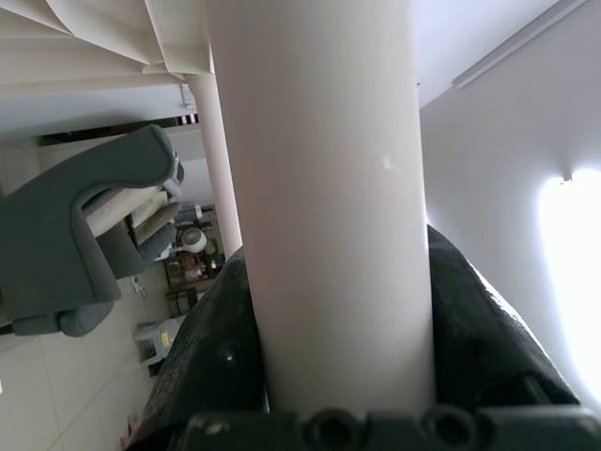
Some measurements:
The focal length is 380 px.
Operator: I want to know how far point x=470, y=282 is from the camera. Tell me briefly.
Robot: Its depth is about 6.3 centimeters.
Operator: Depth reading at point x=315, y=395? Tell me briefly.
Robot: It's about 6.2 centimeters away.
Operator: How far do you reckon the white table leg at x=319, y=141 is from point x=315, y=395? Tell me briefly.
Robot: 4.1 centimeters
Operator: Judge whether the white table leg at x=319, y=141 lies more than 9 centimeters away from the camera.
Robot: No.
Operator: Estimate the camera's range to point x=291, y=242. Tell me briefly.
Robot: Maybe 6.0 centimeters.
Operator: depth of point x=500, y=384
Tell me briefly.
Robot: Roughly 6.4 centimeters.
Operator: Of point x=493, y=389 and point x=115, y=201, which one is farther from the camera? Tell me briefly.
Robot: Point x=115, y=201 is further away.
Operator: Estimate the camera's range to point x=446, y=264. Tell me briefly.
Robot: Depth: 6.6 centimeters.
